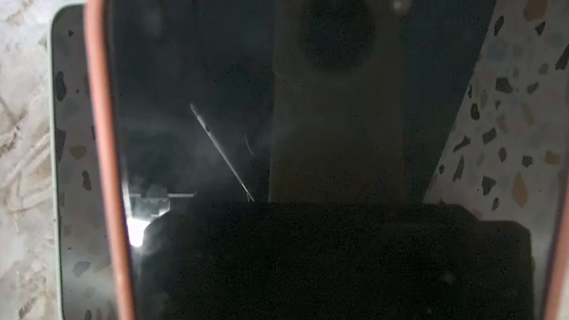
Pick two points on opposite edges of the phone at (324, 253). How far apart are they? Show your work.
Real size: about 7.7 cm
Edge pixels: (109, 253), (567, 253)
Size in pixels = 567 - 109 = 458 px
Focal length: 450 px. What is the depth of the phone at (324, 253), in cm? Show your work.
Distance from the camera = focal length * real size / size in pixels = 450 * 7.7 / 458 = 7.6 cm
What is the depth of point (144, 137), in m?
0.072
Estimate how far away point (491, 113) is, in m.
0.071
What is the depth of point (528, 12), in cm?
6.7
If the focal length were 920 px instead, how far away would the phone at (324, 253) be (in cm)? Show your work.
Distance from the camera = focal length * real size / size in pixels = 920 * 7.7 / 458 = 15.5 cm
